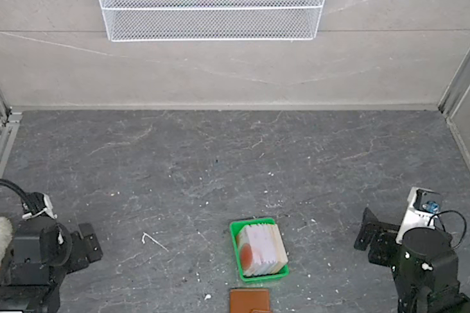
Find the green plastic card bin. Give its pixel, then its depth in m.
(235, 226), 0.976 m
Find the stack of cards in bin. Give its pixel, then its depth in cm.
(261, 247), 92.2 cm
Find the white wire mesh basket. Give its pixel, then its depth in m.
(132, 6), 0.955 m
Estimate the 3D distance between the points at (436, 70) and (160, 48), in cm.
69.8
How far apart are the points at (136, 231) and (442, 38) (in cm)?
84.3
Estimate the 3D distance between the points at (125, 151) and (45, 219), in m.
0.474
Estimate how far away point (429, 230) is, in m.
0.645
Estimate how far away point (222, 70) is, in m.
1.180
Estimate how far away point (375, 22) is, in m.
1.074
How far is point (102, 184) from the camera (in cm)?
108.3
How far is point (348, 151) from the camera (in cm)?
114.6
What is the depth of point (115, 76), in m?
1.188
